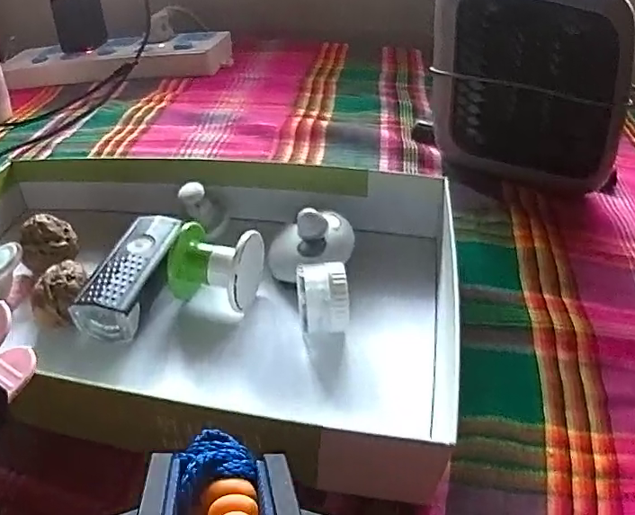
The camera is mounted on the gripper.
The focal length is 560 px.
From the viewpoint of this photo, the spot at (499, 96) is 11.6in away.
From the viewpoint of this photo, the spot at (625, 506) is 6.3in away.
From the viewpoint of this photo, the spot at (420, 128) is 14.6in away.
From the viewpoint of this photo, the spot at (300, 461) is 6.1in away.
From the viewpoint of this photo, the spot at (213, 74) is 19.2in away.
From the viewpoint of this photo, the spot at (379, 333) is 8.7in away.
